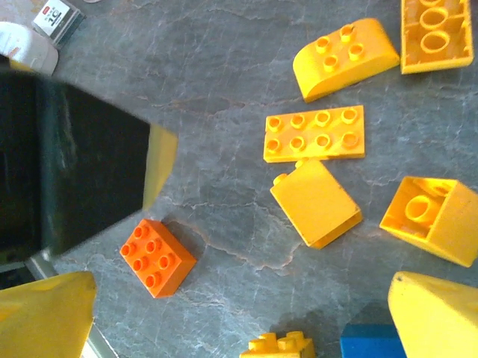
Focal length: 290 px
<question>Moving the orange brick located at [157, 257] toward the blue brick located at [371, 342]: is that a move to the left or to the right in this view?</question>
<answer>Right</answer>
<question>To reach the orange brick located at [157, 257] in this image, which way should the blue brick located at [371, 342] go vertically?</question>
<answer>Up</answer>
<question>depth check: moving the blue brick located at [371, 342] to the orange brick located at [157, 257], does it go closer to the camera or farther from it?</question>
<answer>Farther</answer>
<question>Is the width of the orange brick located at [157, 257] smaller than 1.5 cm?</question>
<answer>Nope</answer>
